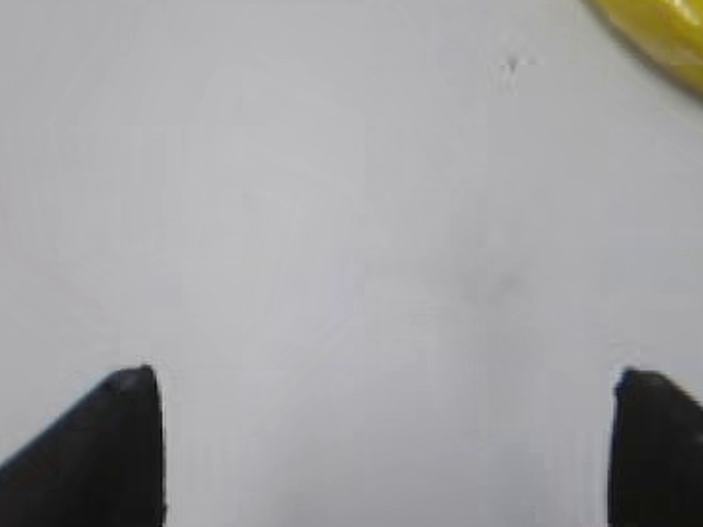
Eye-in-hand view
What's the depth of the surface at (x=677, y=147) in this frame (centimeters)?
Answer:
32.2 centimeters.
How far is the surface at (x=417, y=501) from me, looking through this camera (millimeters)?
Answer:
302 millimeters.
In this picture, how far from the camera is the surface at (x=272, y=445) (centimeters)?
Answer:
30.6 centimeters.
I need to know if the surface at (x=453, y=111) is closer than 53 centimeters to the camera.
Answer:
Yes.
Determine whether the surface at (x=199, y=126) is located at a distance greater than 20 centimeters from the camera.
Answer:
Yes.
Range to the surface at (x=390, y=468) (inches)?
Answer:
12.0 inches.
